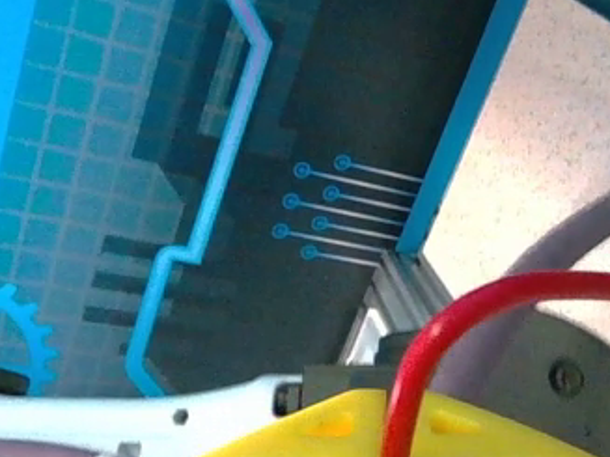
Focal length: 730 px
[INFO] the surface at 566,448 observed depth (centimetres): 7.3
[INFO] the surface at 502,207 → the surface at 127,252 length (centimetres): 37.9
[INFO] distance from camera to the surface at 502,207 (centimetres): 61.4
[INFO] closest to lens, the surface at 196,304 or the surface at 41,4: surface at 41,4
[INFO] camera depth of the surface at 256,456 (centimetres): 7.6
[INFO] Euclidean the surface at 196,304–the surface at 41,4 (centimetres): 34.2
